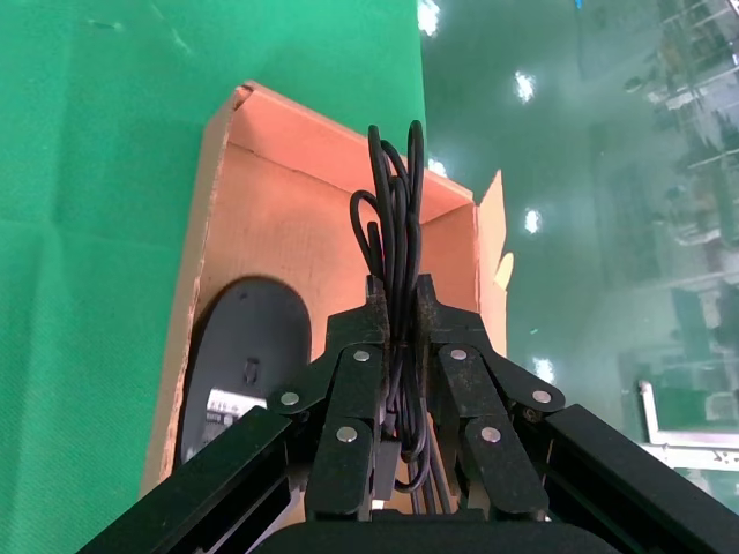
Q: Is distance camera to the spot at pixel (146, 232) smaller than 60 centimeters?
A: yes
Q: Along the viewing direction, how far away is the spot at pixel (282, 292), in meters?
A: roughly 0.278 meters
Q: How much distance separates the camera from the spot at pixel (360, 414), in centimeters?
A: roughly 9.3 centimeters
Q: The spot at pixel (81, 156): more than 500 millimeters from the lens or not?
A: no
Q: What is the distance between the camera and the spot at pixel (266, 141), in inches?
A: roughly 11.3 inches
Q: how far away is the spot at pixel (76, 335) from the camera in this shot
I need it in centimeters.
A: roughly 22.1 centimeters
